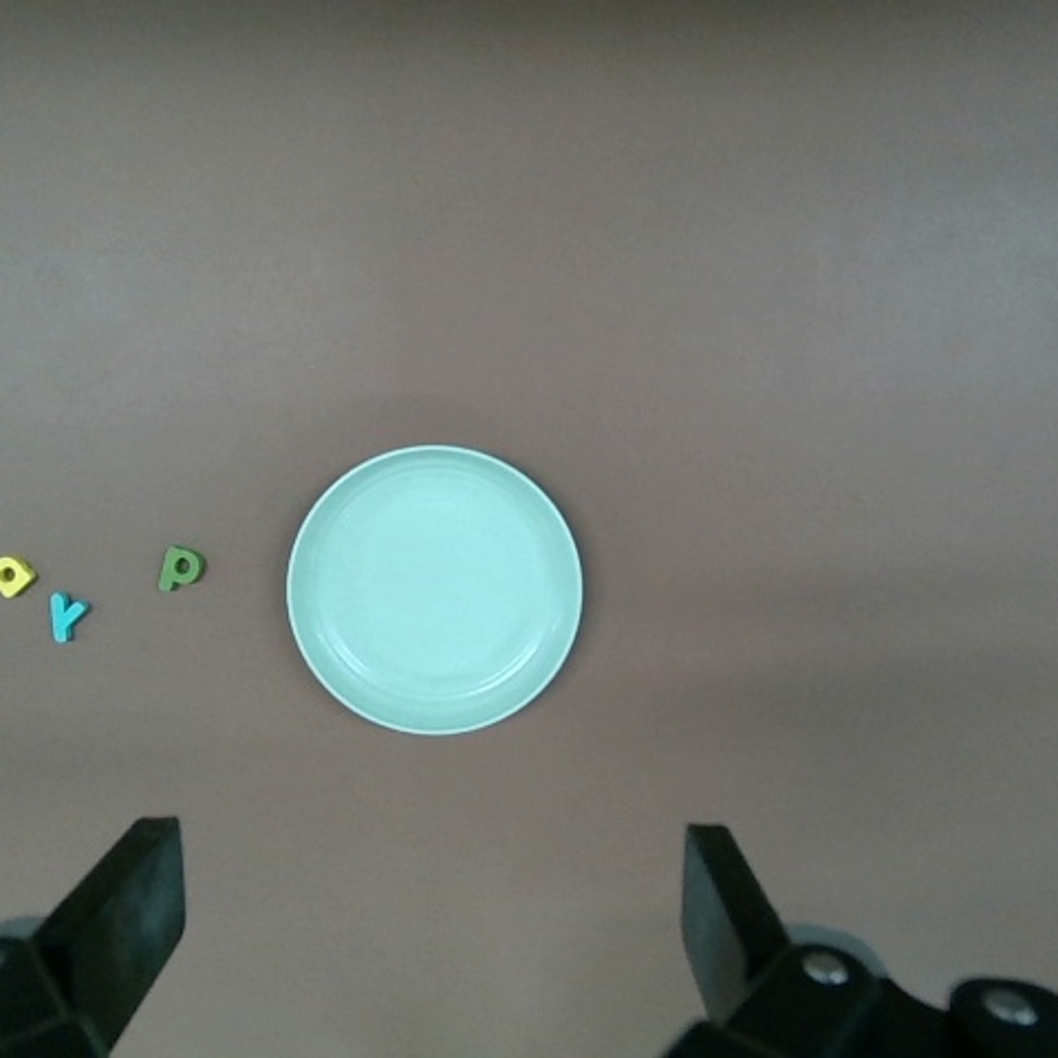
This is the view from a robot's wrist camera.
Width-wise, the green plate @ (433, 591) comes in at 199 millimeters.
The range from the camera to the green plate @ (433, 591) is 597 millimeters.
